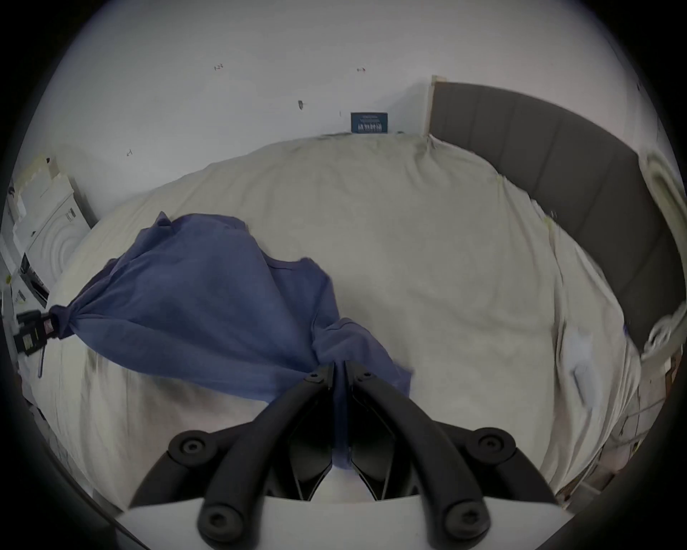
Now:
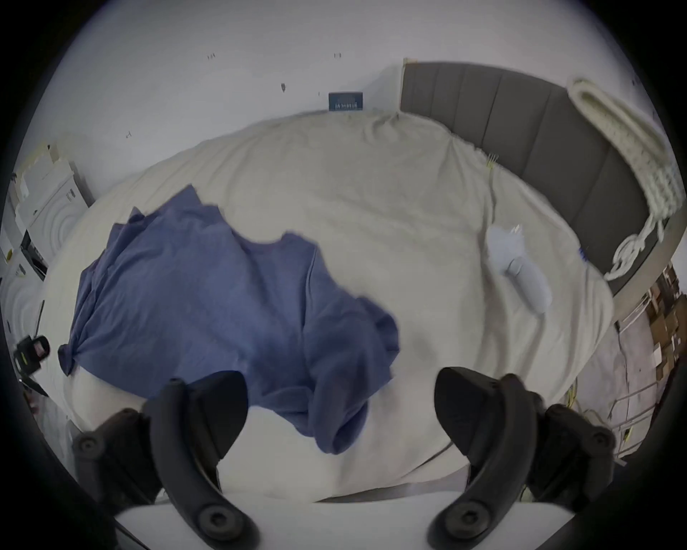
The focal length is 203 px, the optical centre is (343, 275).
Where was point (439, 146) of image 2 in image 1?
[494, 195]
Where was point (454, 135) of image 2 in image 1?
[502, 178]
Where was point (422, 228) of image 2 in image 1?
[510, 338]
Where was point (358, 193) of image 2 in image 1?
[439, 288]
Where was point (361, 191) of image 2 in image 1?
[441, 284]
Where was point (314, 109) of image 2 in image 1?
[336, 131]
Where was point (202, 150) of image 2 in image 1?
[210, 181]
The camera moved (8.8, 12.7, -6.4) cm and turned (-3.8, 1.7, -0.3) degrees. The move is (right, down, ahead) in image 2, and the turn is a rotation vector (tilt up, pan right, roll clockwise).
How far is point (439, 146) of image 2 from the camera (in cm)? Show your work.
In image 1: (494, 195)
Lens distortion: too large to triangulate
Depth ≈ 42.3 cm
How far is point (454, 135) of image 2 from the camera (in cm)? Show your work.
In image 1: (502, 178)
Lens distortion: too large to triangulate
Depth ≈ 46.1 cm
